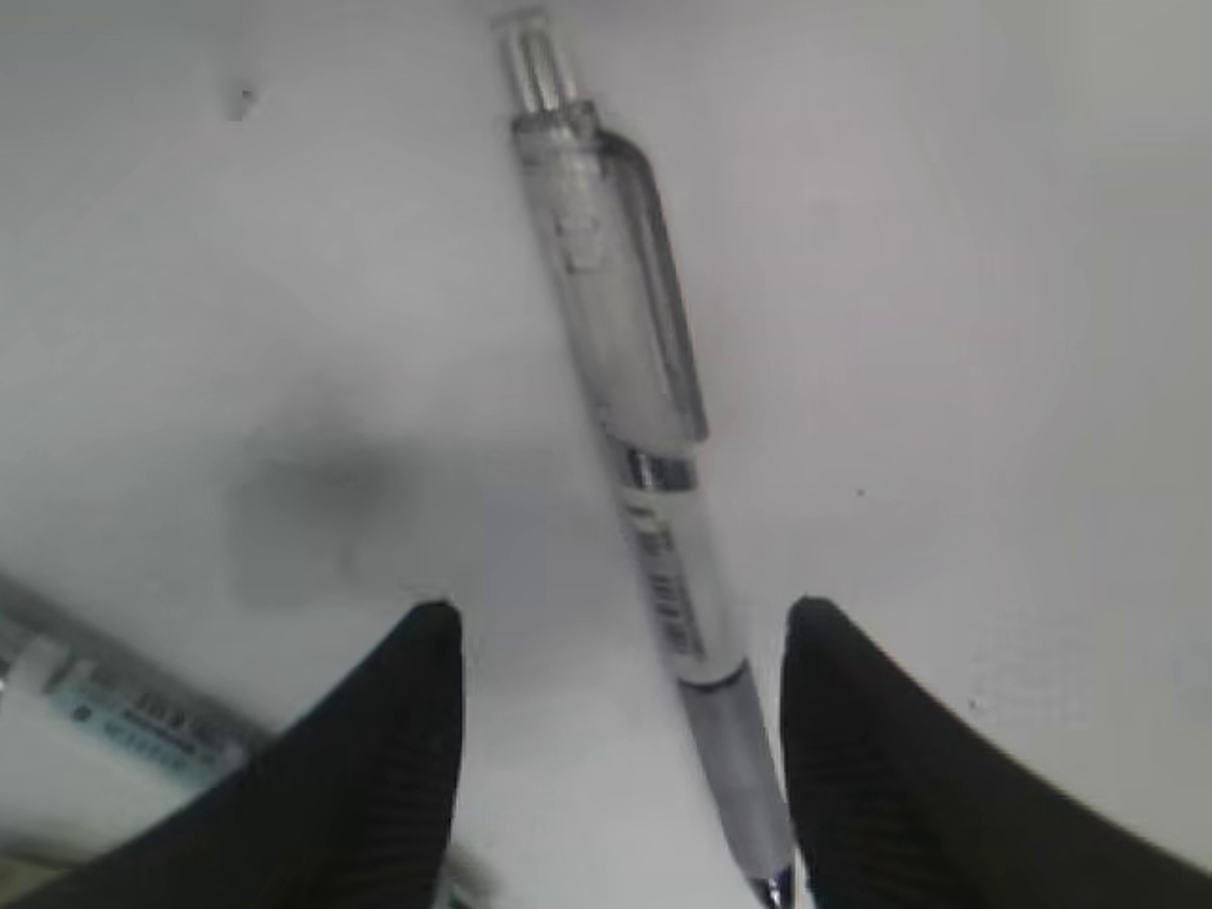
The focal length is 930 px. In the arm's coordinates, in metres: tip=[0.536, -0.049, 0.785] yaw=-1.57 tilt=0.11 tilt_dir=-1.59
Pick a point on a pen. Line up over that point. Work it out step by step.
Pen: pixel (591, 188)
Where the gripper would land: (605, 578)
Gap right in the image ≈ -0.003 m
Gap up in the image ≈ 0.058 m
Image right, in the arm's axes = (cos(yaw), sin(yaw)) = (cos(-1.57), sin(-1.57)) = (0.001, -1.000)
Image up, in the arm's axes = (-sin(yaw), cos(yaw)) = (1.000, 0.001)
Move = gap right * image right + gap up * image up = -0.003 * (0.001, -1.000) + 0.058 * (1.000, 0.001) = (0.058, 0.003) m
Goal = tip + move = (0.536, -0.049) + (0.058, 0.003) = (0.594, -0.046) m
Distance to move = sqrt(0.058^2 + 0.003^2) = 0.058 m
Lined up to begin with (within 0.02 m)? 0.058 >= 0.02, so no
